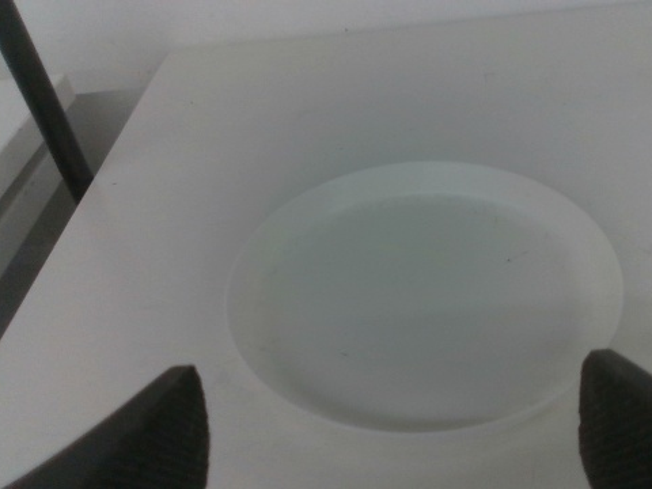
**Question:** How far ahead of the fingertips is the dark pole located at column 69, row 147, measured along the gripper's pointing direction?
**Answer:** Around 0.307m.

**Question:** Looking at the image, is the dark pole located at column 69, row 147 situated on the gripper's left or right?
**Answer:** Left.

